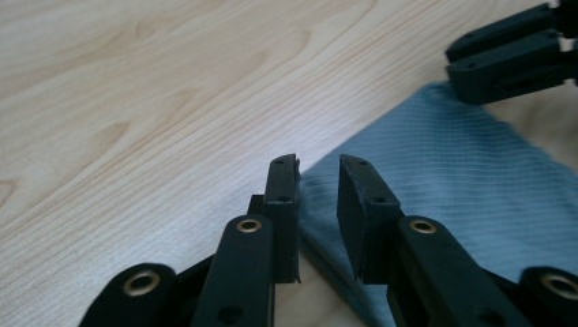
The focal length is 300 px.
- distance from camera to the spot at column 464, row 237 (m): 0.120
- the spot at column 51, row 85 camera depth (m): 0.153
- the spot at column 220, row 55 distance from viewpoint (m): 0.170
- 3D distance between the spot at column 263, row 66 and the spot at column 386, row 279 (m): 0.132
- the spot at column 263, row 66 distance from lens (m): 0.168
- 3D distance between the spot at column 464, row 237 and the spot at column 357, row 164 (m): 0.066
- the spot at column 450, row 102 depth estimate (m): 0.152
- the spot at column 450, row 102 distance from the spot at column 220, row 55 (m): 0.128
